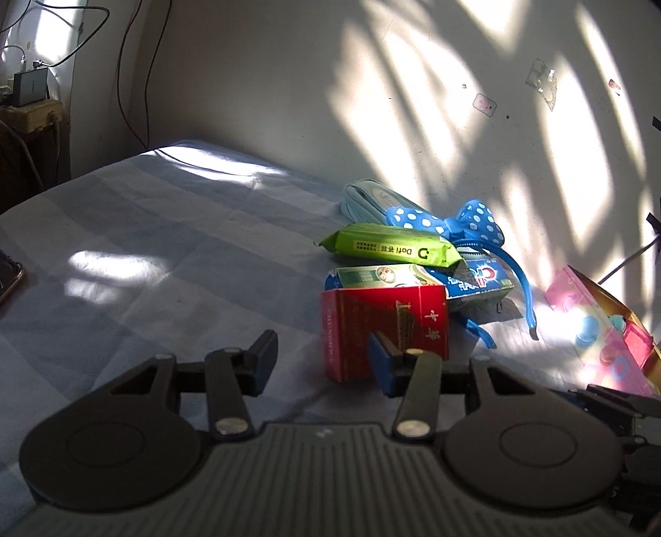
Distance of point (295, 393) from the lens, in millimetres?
about 171 millimeters
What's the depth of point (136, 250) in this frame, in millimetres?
about 216 millimeters
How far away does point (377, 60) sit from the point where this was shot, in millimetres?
about 350 millimeters
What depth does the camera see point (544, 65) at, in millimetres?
about 281 millimeters
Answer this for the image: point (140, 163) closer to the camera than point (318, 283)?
no
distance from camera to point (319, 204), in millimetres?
about 391 millimeters
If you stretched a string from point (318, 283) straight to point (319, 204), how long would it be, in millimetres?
about 160 millimeters
